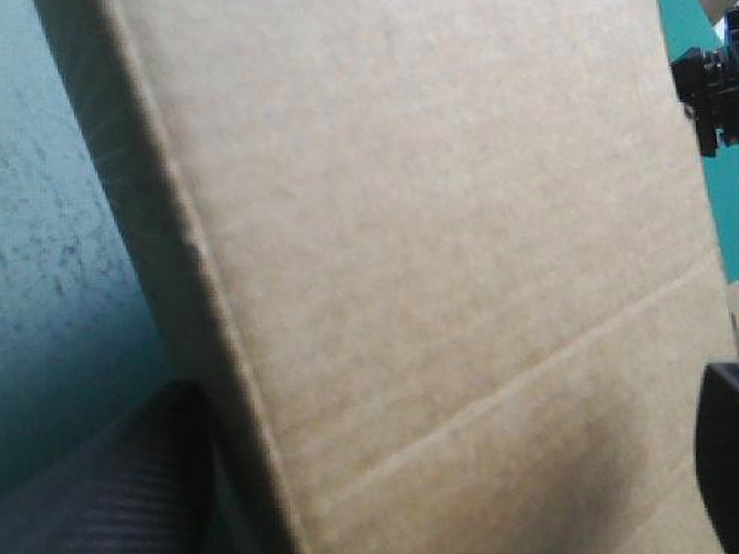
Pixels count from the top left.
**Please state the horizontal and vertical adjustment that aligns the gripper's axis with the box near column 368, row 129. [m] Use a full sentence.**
To line the gripper up with the box near column 368, row 129 in its own frame, it should move 0.014 metres to the left and 0.046 metres up.

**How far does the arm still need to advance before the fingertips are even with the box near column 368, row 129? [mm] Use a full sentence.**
The along-axis distance from the fingertips to the box near column 368, row 129 works out to 13 millimetres.

